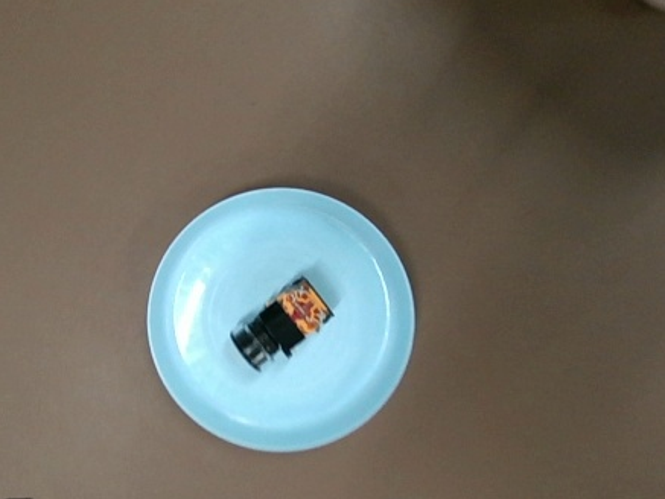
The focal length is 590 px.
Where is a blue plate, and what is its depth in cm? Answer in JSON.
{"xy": [253, 242], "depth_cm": 41.5}
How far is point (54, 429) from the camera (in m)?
0.450
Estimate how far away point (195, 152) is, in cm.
41.4
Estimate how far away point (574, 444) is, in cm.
43.4
